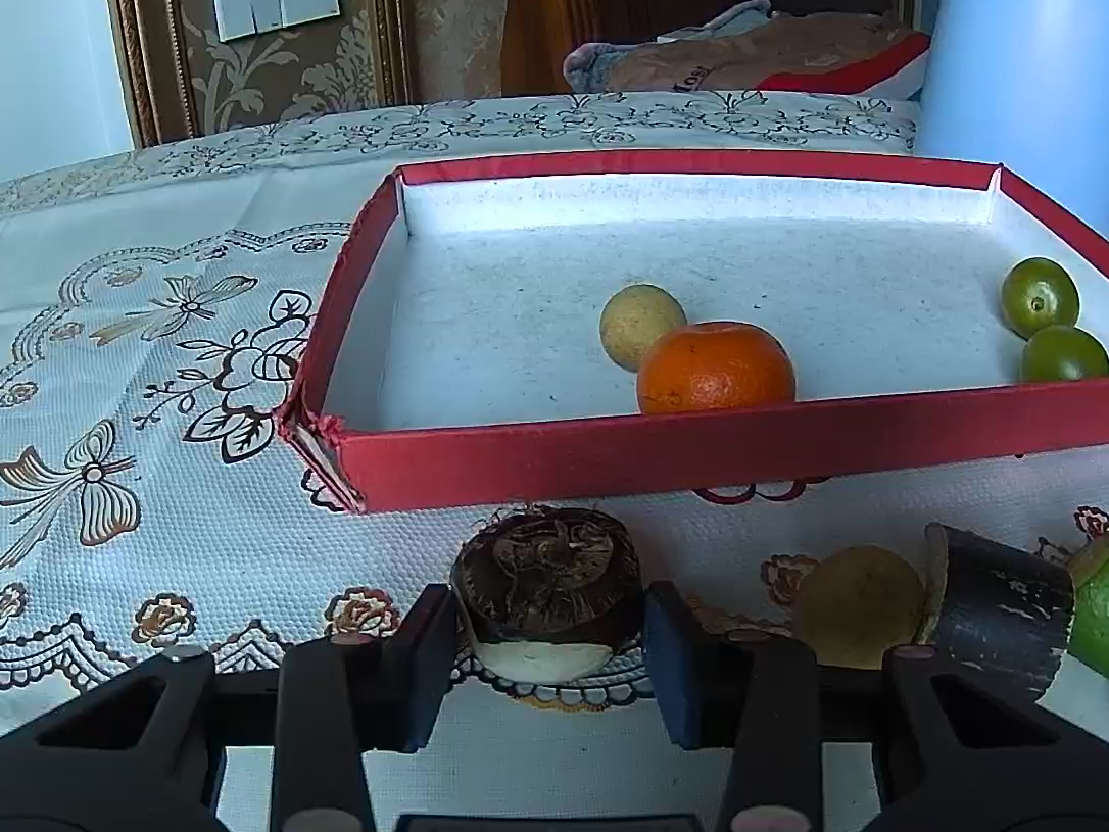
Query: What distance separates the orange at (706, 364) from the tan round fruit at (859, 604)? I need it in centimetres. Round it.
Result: Approximately 8 cm.
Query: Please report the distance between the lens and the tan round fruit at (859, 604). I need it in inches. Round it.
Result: Approximately 6 in.
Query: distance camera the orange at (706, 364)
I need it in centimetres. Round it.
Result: Approximately 20 cm.
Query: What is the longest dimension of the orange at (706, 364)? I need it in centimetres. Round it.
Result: Approximately 4 cm.
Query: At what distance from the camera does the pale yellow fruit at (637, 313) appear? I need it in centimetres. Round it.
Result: Approximately 24 cm.
